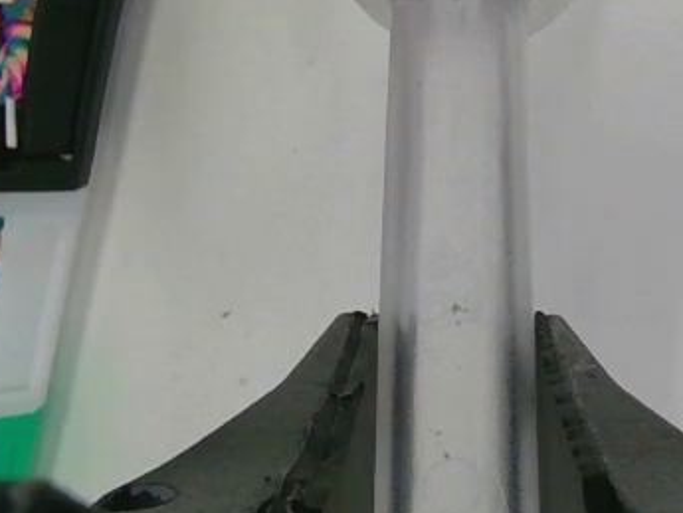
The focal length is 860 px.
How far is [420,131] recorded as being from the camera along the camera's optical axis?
142 mm

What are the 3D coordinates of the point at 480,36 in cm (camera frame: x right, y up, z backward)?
(2.4, 3.8, -14.7)

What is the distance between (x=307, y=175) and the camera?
36.1cm

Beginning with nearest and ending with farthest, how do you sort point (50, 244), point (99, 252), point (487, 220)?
1. point (487, 220)
2. point (50, 244)
3. point (99, 252)

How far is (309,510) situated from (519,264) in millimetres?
66

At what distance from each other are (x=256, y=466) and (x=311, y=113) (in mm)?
275

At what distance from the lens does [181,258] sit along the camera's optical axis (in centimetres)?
40.3

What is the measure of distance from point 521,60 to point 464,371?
5.8cm

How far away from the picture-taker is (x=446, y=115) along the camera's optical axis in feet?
0.465

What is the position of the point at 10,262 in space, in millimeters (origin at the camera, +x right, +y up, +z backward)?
(-134, -2, -379)

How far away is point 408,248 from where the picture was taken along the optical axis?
0.135 m

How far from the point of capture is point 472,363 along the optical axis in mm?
127

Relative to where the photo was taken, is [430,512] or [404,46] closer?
[430,512]

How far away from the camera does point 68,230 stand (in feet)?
1.244

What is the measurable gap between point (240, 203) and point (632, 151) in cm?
16.7

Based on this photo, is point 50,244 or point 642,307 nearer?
point 642,307

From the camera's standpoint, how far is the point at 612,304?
33.7cm

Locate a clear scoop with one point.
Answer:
(462,42)
